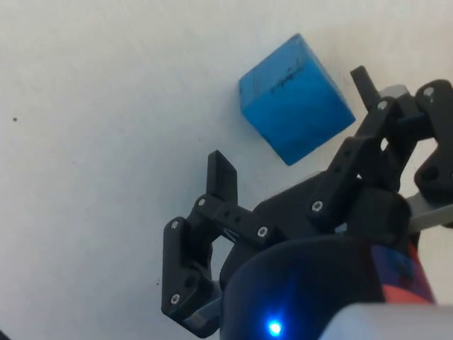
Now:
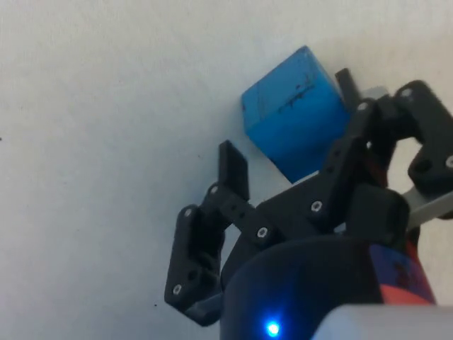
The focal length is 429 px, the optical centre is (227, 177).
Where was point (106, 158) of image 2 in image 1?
[112, 139]
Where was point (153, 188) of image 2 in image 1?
[156, 169]
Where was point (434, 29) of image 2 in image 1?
[418, 20]
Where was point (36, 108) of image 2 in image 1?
[48, 91]
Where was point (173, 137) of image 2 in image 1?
[175, 119]
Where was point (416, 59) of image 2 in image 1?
[402, 48]
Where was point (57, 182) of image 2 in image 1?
[66, 161]
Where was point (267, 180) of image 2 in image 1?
[262, 163]
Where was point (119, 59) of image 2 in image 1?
[125, 45]
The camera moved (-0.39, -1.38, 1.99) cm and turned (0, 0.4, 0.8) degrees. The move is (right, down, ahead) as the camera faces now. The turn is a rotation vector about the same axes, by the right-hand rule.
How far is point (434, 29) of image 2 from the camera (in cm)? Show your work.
In image 1: (418, 20)
Lens distortion: small
Corrected for the turn = (418, 20) rotated by (0, -0.4, -0.8) degrees = (412, 18)
Parallax in x = 412 - 434 = -22 px
Pixels from centre = 412 - 227 = 185 px
Depth = (focal length * move right - pixels from centre * move ahead) / parallax = (429 * (-0.39) - 185 * 1.99) / (-22) = (-167.31 - 368.15) / (-22) = -535.46 / (-22) = 24.3 cm
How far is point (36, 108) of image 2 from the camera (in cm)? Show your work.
In image 1: (48, 91)
Lens distortion: small
Corrected for the turn = (48, 91) rotated by (0, -0.4, -0.8) degrees = (43, 93)
Parallax in y = 93 - 108 = -15 px
Pixels from centre = 93 - 177 = -84 px
Depth = (focal length * move down - pixels from centre * move ahead) / parallax = (429 * (-1.38) - (-84) * 1.99) / (-15) = (-592.02 - (-167.16)) / (-15) = -424.86 / (-15) = 28.3 cm
